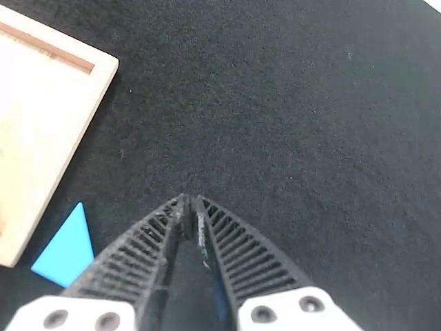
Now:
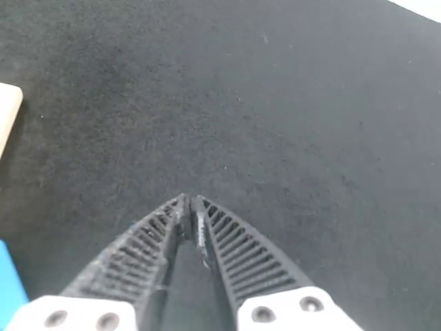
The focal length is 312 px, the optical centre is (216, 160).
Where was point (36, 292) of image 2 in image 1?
hidden
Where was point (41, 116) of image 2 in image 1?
[130, 90]
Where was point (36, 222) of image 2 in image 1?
[112, 191]
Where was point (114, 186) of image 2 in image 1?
[184, 172]
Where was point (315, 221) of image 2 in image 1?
[368, 250]
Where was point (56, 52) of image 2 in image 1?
[152, 31]
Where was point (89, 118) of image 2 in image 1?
[172, 101]
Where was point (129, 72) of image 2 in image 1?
[215, 63]
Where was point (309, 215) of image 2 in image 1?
[363, 243]
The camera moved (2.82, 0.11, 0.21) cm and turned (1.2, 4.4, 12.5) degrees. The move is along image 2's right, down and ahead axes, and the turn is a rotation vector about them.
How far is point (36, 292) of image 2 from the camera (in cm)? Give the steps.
Match in image 1: hidden, so can't triangulate
Depth by eye ≈ 14.5 cm
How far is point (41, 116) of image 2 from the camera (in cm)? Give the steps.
Match in image 1: (130, 90)
Lens distortion: small
Without the rotation = (130, 90) rotated by (-1.2, -4.4, -12.5) degrees = (91, 118)
Parallax in x = 91 - 41 = 50 px
Pixels from centre = 91 - 216 = -125 px
Depth = (focal length * move right - pixels from centre * move ahead) / parallax = (312 * 2.82 - (-125) * 0.21) / 50 = (879.84 - (-26.25)) / 50 = 906.09 / 50 = 18.1 cm
